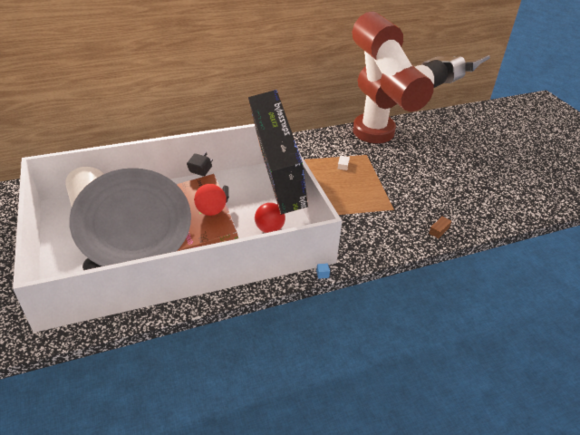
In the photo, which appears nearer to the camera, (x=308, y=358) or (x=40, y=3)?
(x=40, y=3)

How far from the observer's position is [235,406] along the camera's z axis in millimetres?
1604

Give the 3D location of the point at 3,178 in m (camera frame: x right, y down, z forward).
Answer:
(-0.849, -0.114, 1.549)

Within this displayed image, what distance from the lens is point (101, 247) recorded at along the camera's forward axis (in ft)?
3.336

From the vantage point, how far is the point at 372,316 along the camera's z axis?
188.5 centimetres

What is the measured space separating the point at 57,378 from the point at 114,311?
84.6 cm

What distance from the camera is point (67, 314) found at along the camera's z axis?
0.955 metres

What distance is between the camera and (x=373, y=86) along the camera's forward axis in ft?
4.508

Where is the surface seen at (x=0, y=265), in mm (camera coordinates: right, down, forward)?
(-596, 98, 1077)

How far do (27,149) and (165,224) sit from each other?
709mm

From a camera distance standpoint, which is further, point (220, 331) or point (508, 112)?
point (220, 331)

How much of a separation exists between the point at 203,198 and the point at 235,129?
29.6cm

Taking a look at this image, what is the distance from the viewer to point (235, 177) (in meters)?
1.328

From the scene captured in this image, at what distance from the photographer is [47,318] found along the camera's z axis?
94.5cm

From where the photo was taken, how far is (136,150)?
1.231 metres

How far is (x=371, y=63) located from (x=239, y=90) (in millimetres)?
470

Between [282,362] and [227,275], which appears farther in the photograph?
[282,362]
